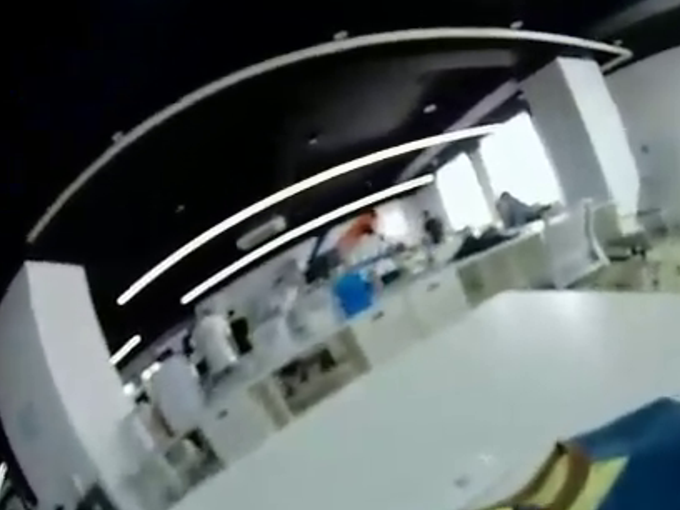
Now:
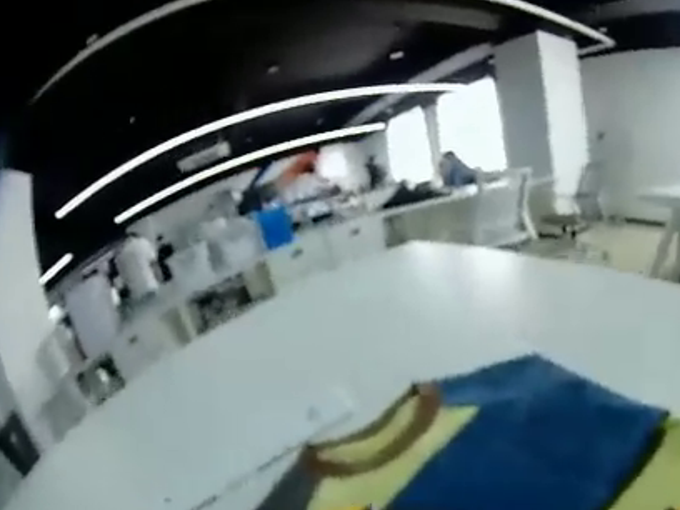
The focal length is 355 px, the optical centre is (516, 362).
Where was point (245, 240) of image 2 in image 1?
[326, 309]
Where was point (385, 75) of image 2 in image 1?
[423, 129]
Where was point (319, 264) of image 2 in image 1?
[402, 324]
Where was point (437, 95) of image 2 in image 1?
[478, 139]
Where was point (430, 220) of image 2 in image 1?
[504, 264]
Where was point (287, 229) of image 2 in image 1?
[363, 293]
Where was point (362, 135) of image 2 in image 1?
[414, 190]
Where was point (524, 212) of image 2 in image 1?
[593, 241]
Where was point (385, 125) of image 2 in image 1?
[434, 177]
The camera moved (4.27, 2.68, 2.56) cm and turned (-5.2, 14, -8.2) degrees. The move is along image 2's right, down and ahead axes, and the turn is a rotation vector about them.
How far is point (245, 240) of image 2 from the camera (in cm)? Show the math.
Same point in image 1: (326, 309)
Lens distortion: too large to triangulate
Depth ≈ 155.8 cm
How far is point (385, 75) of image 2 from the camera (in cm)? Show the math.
Same point in image 1: (423, 129)
Lens distortion: too large to triangulate
Depth ≈ 357.8 cm
